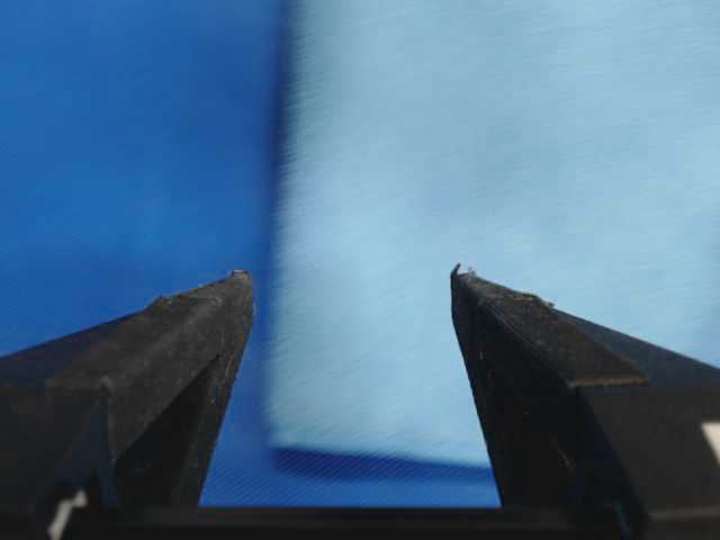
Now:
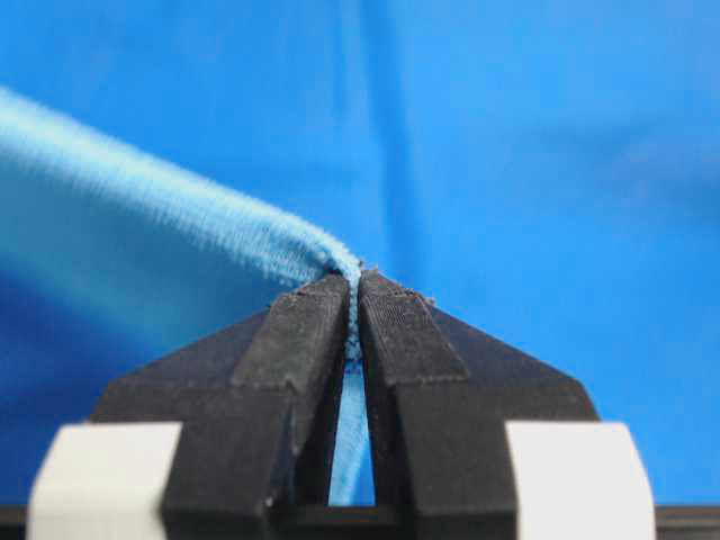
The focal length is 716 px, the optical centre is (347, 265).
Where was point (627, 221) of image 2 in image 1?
out of view
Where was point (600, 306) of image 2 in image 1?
out of view
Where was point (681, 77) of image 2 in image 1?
out of view
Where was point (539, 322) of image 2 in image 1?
out of view
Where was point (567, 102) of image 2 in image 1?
out of view
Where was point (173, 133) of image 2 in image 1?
out of view
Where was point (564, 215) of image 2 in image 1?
out of view
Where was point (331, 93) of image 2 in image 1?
out of view
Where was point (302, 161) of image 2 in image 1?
out of view
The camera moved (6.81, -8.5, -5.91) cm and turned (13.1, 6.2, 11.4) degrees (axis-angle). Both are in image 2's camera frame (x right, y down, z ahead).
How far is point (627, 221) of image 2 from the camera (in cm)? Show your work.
Same point in image 1: out of view, so can't triangulate
Depth by eye: about 33.8 cm
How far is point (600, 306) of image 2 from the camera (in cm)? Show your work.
Same point in image 1: out of view, so can't triangulate
Depth by eye: about 31.9 cm
